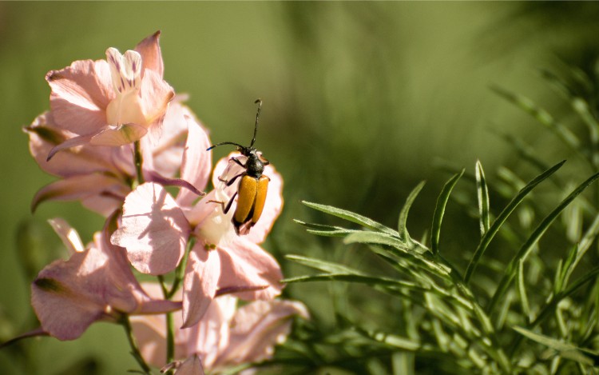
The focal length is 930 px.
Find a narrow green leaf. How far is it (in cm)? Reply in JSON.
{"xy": [355, 280], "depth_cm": 14.4}
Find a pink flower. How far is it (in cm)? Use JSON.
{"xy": [108, 129], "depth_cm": 15.4}
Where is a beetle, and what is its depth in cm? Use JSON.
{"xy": [247, 185], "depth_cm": 16.4}
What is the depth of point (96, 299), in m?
0.156
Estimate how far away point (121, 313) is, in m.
0.159
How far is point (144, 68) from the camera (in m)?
0.162
